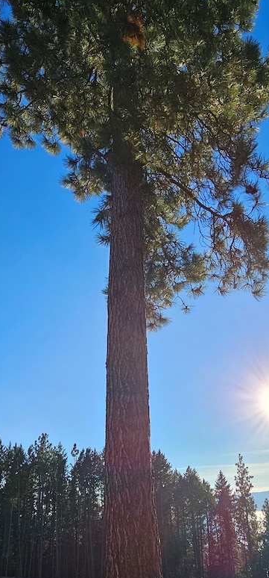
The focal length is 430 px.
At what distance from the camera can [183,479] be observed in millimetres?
46589

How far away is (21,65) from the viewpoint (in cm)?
557

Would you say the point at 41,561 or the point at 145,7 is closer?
the point at 145,7

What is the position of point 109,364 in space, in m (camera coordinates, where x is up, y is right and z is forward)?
(-0.84, -0.27, 4.64)

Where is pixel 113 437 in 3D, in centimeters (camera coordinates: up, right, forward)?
(-149, -21, 420)

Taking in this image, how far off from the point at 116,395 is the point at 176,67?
3.70m

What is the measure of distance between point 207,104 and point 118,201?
60.4 inches

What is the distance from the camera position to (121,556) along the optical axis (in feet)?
12.4

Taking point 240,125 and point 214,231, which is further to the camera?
point 214,231

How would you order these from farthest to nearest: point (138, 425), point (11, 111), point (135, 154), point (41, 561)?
point (41, 561) > point (11, 111) > point (135, 154) > point (138, 425)

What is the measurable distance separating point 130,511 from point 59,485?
138 feet

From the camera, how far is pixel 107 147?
18.0 feet

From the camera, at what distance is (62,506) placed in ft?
135

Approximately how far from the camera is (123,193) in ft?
18.3

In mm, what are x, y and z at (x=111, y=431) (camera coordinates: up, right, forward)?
(-1437, -235, 4243)

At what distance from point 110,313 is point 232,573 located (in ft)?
159

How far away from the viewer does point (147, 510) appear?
4013 millimetres

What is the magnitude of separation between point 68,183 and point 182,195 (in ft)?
6.83

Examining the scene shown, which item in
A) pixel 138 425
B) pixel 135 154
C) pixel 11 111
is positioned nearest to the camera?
pixel 138 425

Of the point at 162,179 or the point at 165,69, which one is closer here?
the point at 165,69

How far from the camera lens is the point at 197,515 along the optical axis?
152 feet

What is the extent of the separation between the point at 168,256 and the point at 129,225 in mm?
2236

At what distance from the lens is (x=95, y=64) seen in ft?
18.7
